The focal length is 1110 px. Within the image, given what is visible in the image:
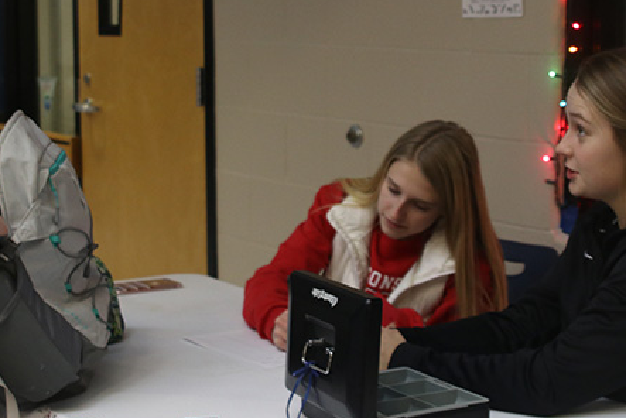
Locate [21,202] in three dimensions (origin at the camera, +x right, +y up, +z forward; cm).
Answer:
(-45, 1, 169)

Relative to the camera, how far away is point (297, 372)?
1.60 metres

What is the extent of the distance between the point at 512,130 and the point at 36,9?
3107mm

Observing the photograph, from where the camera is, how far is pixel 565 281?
1931mm

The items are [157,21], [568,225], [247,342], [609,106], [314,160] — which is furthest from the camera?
[157,21]

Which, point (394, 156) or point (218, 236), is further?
point (218, 236)

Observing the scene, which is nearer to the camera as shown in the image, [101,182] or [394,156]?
[394,156]

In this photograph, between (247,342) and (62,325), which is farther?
(247,342)

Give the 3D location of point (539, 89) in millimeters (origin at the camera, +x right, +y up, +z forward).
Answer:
(547, 290, 2713)

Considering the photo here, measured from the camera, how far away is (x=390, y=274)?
225cm

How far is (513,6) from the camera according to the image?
274 centimetres

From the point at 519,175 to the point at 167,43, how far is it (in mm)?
1749

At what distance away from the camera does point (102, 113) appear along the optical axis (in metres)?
4.49

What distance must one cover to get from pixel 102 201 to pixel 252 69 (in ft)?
3.81

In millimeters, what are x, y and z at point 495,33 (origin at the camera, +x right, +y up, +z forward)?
(457, 442, 2802)

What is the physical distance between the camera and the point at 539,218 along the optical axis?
2.76m

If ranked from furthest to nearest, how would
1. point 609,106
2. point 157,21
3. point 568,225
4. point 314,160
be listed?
1. point 157,21
2. point 314,160
3. point 568,225
4. point 609,106

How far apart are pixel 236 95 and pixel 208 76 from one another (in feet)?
0.59

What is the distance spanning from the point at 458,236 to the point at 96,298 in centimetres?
72

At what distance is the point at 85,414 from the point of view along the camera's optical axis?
1663 mm

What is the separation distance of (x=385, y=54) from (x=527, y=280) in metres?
0.92

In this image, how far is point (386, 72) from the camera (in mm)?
3152

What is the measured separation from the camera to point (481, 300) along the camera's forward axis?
219 cm
